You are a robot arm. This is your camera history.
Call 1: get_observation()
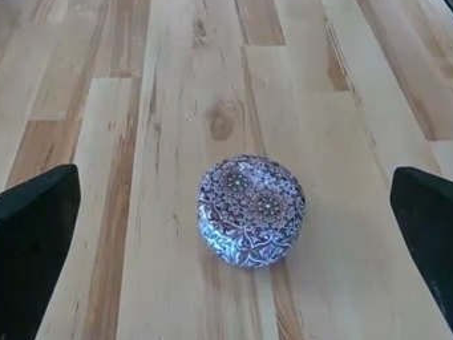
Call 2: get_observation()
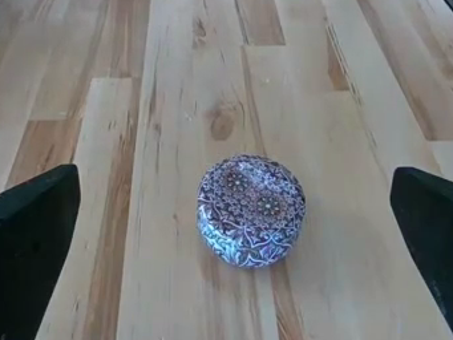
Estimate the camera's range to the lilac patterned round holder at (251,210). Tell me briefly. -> Estimated at 24.1 cm.
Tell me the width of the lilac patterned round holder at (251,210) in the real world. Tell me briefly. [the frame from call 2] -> It's about 6.1 cm across.
